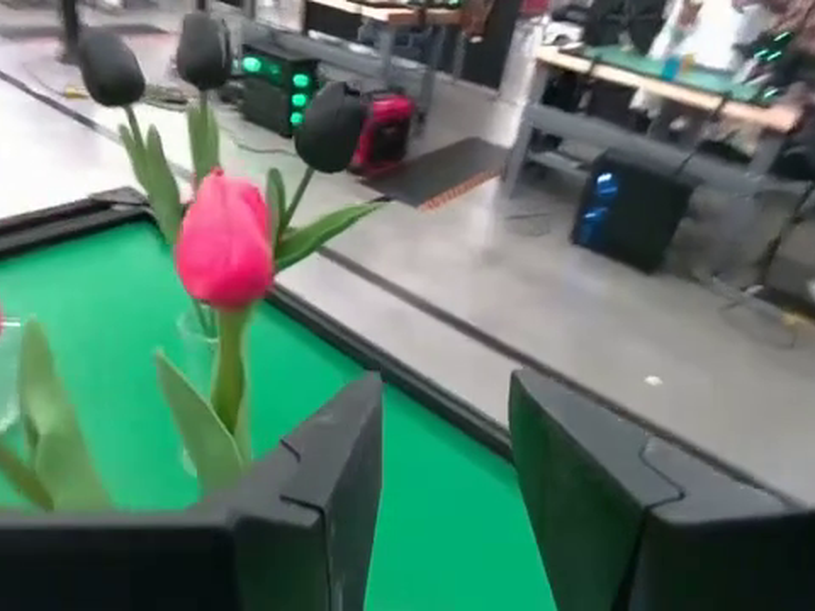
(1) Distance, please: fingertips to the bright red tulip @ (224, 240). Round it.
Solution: 0.10 m.
